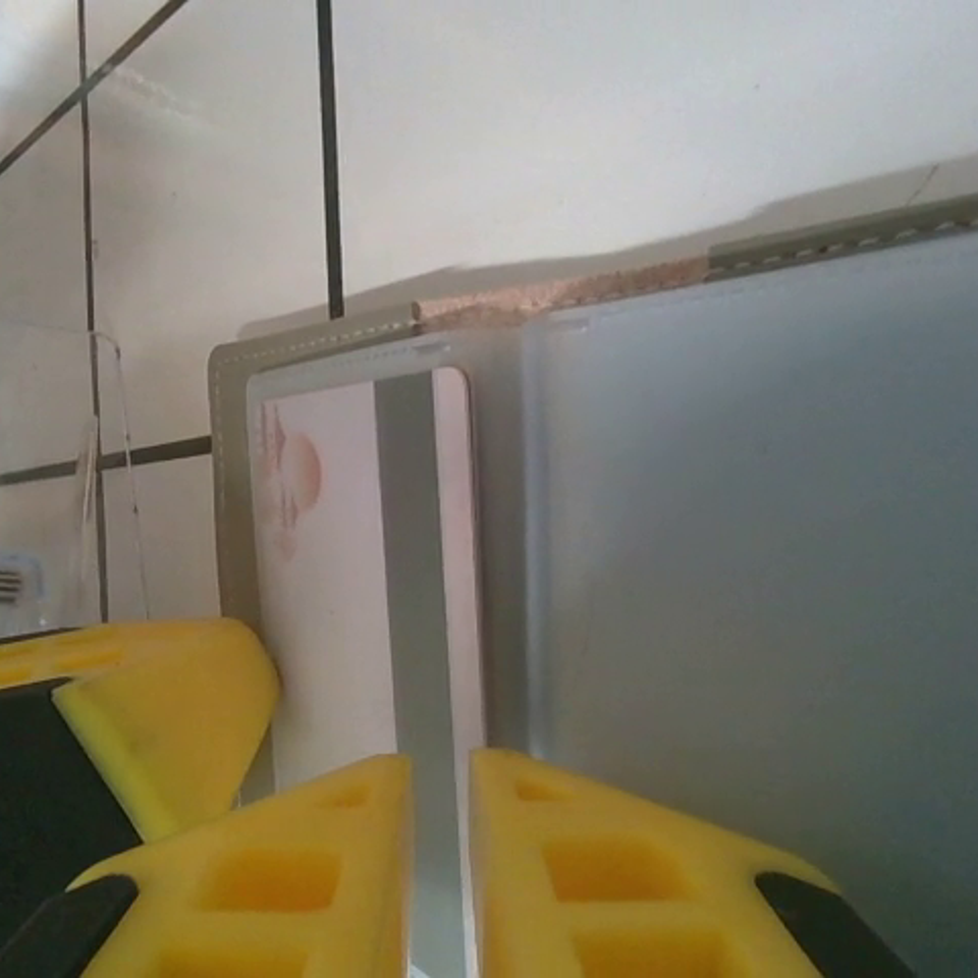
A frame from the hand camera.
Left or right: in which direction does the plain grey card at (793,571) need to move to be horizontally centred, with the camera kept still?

Left

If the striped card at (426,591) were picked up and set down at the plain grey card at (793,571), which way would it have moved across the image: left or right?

Right

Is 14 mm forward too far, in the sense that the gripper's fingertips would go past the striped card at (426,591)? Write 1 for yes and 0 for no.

0

